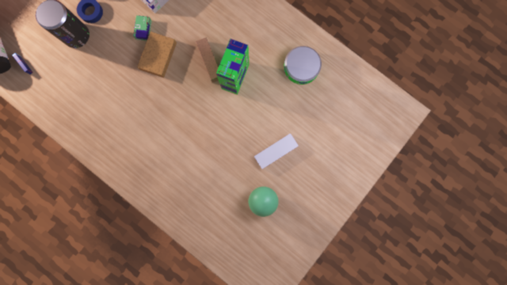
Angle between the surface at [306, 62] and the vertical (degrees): 90
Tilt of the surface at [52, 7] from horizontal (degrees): 0
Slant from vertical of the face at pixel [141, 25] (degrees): 90
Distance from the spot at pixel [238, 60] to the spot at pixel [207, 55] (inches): 5.4
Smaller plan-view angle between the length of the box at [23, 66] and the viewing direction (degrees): 38
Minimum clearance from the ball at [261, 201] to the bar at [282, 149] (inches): 1.6
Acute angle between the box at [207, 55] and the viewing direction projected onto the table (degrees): 21
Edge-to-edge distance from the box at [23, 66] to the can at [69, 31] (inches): 4.0
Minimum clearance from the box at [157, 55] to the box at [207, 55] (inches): 1.9
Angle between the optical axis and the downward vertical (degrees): 6
